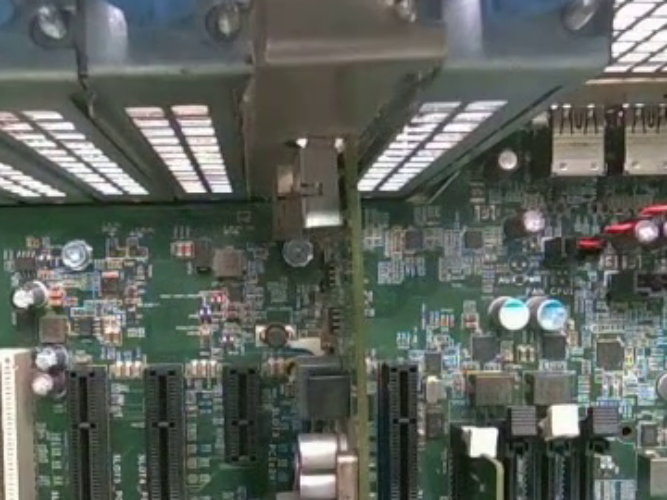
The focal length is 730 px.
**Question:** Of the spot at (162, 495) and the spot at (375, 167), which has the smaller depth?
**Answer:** The spot at (375, 167) is nearer the lens.

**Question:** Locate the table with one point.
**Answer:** I can't tell, because I don't see any table.

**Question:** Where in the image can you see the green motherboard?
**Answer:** (197, 310)

